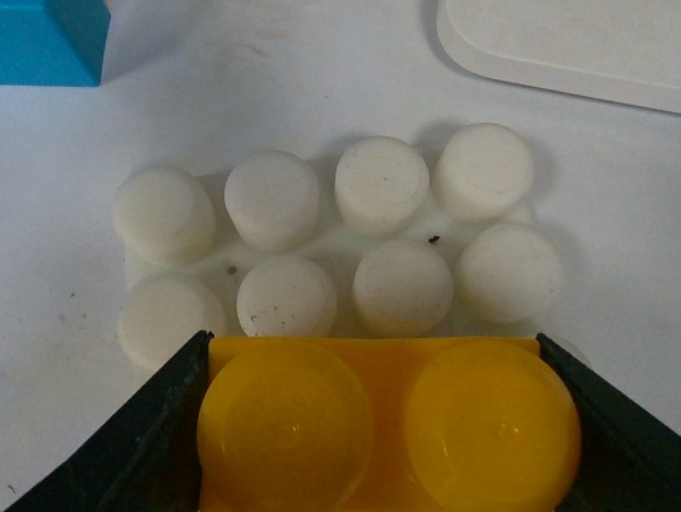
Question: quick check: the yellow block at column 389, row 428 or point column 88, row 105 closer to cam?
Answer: The yellow block at column 389, row 428.

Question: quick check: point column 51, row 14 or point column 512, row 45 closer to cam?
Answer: Point column 51, row 14.

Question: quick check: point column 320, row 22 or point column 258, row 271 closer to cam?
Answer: Point column 258, row 271.

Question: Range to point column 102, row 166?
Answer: 16.6 centimetres.

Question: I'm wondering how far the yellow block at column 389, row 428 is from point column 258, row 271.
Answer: 6.6 centimetres.

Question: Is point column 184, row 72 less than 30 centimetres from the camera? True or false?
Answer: True.

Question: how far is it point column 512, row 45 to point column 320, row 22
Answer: 7.0 centimetres.

